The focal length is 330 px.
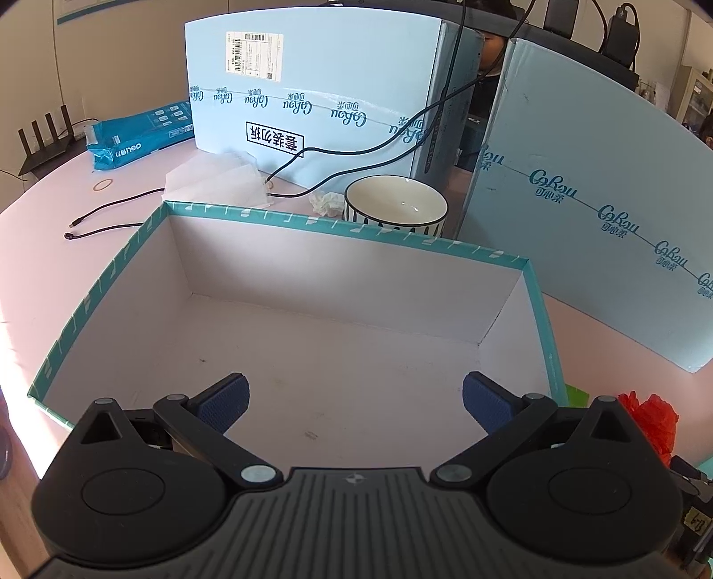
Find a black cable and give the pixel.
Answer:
(106, 231)

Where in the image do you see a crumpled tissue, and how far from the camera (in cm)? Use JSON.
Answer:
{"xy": [326, 203], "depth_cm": 41.8}

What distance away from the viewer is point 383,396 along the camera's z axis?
27.1cm

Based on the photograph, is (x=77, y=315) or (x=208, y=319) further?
(x=208, y=319)

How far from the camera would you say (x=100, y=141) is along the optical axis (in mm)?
488

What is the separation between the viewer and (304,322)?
313 mm

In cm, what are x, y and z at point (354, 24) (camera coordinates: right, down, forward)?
(-0.1, -30.1, 27.4)

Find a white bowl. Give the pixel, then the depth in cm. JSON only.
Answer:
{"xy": [396, 203], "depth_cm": 37.3}

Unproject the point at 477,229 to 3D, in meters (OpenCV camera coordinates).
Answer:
(0.144, -0.082, 0.368)

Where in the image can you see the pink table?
(53, 214)

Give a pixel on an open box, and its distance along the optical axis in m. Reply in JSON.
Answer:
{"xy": [285, 222], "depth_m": 0.241}

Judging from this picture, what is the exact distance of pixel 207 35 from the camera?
1.225ft

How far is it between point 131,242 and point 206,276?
97 millimetres

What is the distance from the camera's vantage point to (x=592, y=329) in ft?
1.129

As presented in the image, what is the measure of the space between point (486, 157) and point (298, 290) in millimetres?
234

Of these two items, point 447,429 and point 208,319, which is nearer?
point 447,429

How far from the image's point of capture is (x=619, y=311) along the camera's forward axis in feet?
1.073

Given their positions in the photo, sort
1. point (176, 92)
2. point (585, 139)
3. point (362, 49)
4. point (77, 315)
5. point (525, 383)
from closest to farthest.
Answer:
point (77, 315)
point (525, 383)
point (585, 139)
point (362, 49)
point (176, 92)

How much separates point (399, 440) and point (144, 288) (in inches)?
9.52

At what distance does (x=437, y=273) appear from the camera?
25.5cm

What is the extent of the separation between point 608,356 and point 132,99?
2152 mm

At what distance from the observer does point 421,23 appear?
0.240 m
